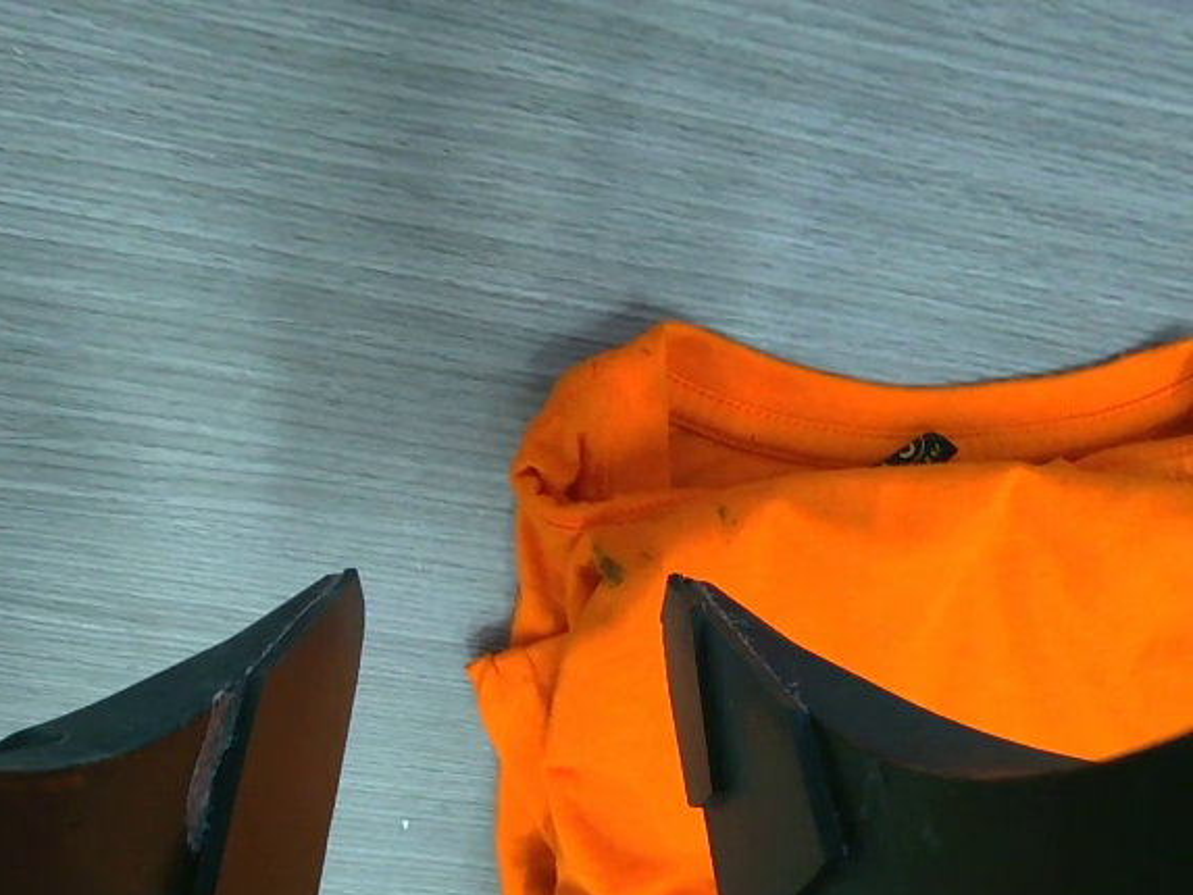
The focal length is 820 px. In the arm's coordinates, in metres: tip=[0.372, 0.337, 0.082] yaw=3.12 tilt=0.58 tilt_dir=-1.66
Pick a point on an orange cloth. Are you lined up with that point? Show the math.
Orange cloth: pixel (1006, 583)
Going straight down, the gripper lands at: (509, 498)
Error right in the picture ~ 0.120 m
Error up in the picture ~ -0.015 m
Picture right, in the arm's axes = (cos(yaw), sin(yaw)) = (cos(3.12), sin(3.12)) = (-1.000, 0.022)
Picture up, in the arm's axes = (-sin(yaw), cos(yaw)) = (-0.022, -1.000)
Move = error right * picture right + error up * picture up = 0.120 * (-1.000, 0.022) + (-0.015) * (-0.022, -1.000) = (-0.120, 0.018) m
New position = tip + move = (0.372, 0.337) + (-0.120, 0.018) = (0.252, 0.355) m
Distance to move = sqrt((-0.120)**2 + 0.018**2) = 0.121 m
Lined up (within 0.02 m)? 0.121 >= 0.02, so no
